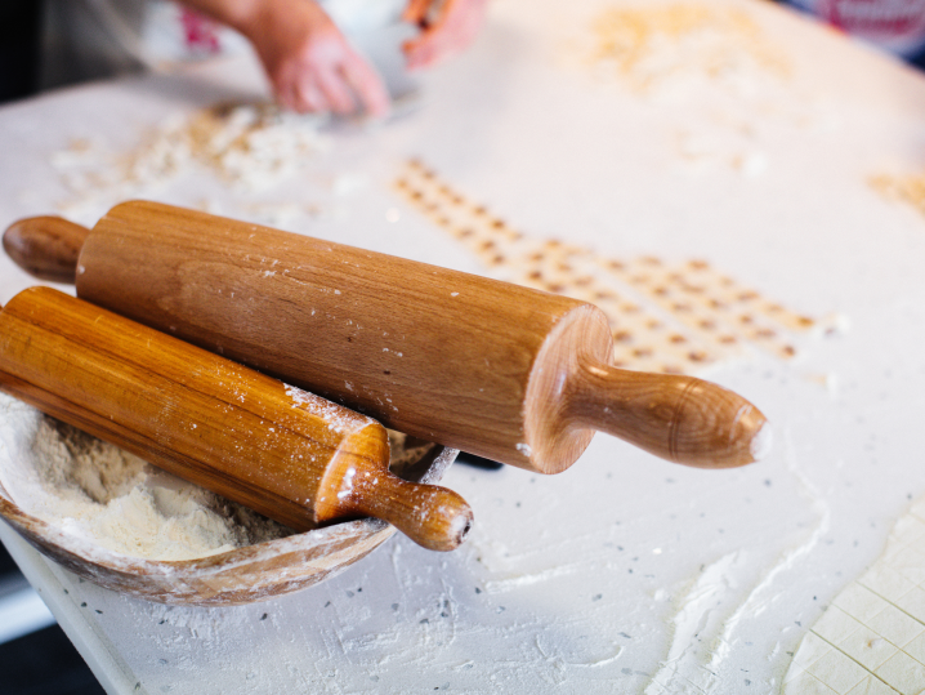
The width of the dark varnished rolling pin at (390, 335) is 79 millimetres.
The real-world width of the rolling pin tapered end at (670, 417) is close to 38 millimetres.
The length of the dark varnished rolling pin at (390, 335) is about 393 millimetres.
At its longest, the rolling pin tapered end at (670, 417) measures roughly 94 millimetres.
